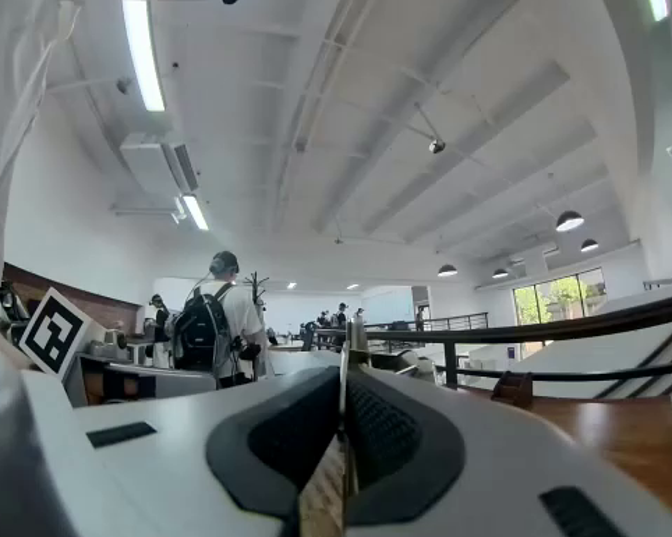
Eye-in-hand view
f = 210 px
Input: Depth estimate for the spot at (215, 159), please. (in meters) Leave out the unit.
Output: 2.95
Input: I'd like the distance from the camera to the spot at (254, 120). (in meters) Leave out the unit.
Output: 2.38
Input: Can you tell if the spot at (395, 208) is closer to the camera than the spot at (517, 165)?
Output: No.
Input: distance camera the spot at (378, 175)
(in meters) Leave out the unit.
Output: 3.90
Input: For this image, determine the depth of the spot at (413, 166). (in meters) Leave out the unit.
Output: 3.64
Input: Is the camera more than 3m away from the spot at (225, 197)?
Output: Yes.
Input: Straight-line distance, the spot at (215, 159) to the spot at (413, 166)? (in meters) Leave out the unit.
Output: 3.51
